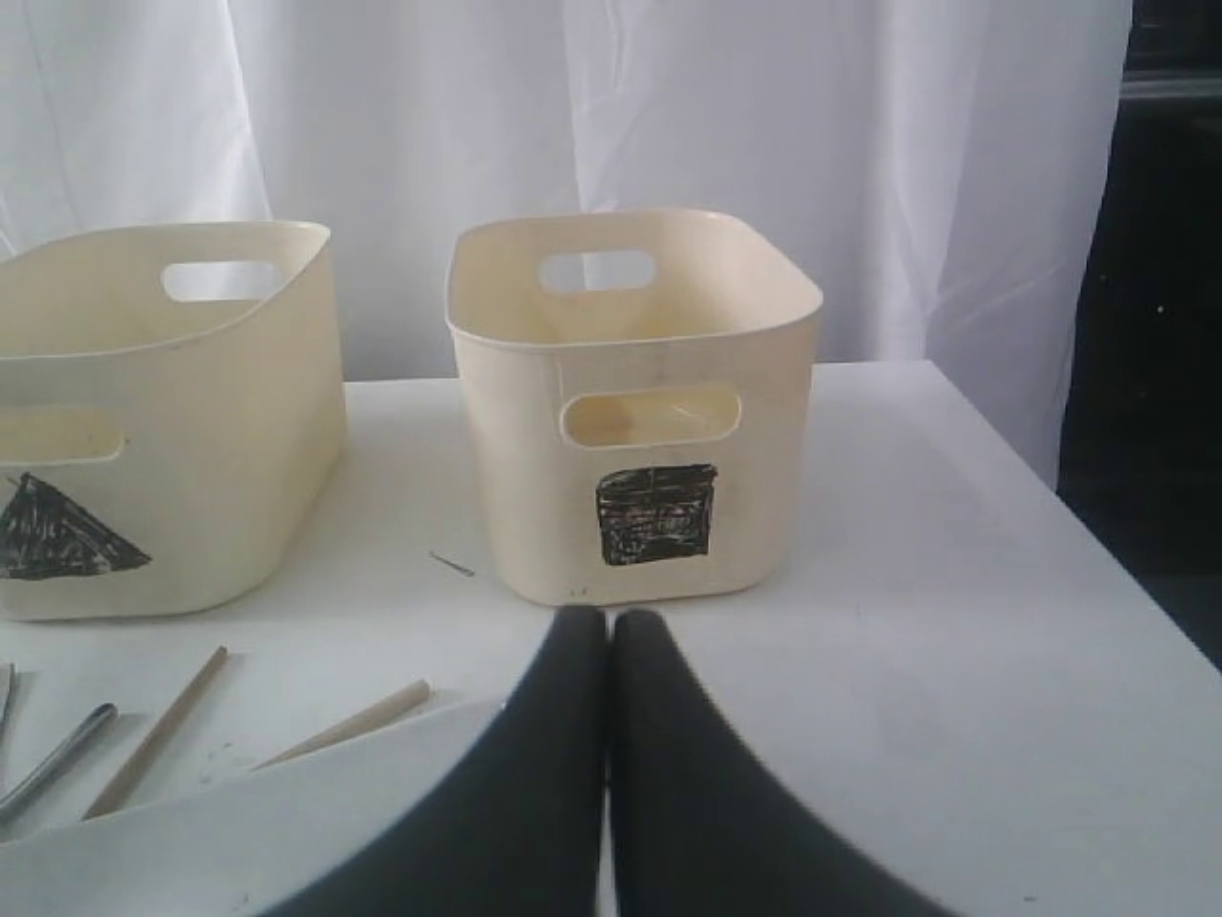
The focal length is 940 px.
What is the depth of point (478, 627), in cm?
45.0
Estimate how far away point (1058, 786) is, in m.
0.350
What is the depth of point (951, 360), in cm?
80.8
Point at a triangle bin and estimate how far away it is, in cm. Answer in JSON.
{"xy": [172, 440], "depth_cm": 42.0}
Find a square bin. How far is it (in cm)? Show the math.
Position in the image: (640, 383)
Edge pixels: (469, 418), (808, 396)
Span in the image = √((808 − 469)² + (418 − 396)²) = 340 px
Actual span ≈ 14.9 cm
Depth = focal length × actual span ÷ span in the image = 940 × 14.9 ÷ 340 = 41.2 cm
